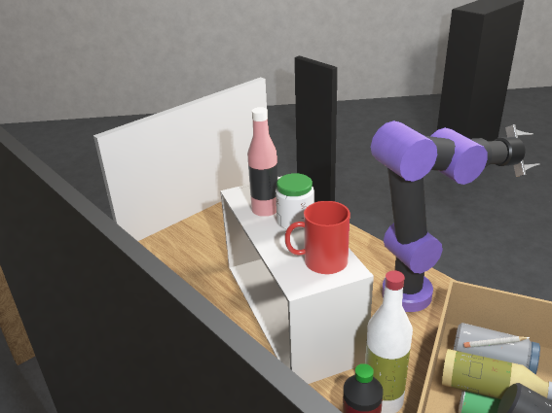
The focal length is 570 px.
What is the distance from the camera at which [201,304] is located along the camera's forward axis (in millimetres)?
507

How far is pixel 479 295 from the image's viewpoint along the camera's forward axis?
1.17m

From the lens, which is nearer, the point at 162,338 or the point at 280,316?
the point at 162,338

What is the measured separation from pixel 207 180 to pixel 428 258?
694 millimetres

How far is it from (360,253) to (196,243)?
0.44m

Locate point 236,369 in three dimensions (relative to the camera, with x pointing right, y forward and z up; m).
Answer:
(-0.033, 0.473, -0.137)

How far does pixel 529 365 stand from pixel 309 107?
1.74 metres

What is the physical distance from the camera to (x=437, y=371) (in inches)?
44.53

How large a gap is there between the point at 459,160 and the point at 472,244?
176.8cm

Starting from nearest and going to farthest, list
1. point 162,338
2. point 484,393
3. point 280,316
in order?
point 162,338
point 484,393
point 280,316

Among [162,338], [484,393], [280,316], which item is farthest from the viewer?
[280,316]

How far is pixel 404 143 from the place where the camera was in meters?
1.04

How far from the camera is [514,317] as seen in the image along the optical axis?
1.17m

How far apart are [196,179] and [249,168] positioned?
1.536 feet

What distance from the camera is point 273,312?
1.28 meters

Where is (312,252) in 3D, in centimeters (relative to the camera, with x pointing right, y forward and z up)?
(6.7, 102.7, -8.3)

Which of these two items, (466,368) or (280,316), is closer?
(466,368)

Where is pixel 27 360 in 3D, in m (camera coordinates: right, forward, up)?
(-0.984, 2.229, -0.610)

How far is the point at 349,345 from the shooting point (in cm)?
110.7

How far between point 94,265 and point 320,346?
1.752 feet

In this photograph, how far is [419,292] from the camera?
4.195 feet

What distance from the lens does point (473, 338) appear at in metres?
1.09
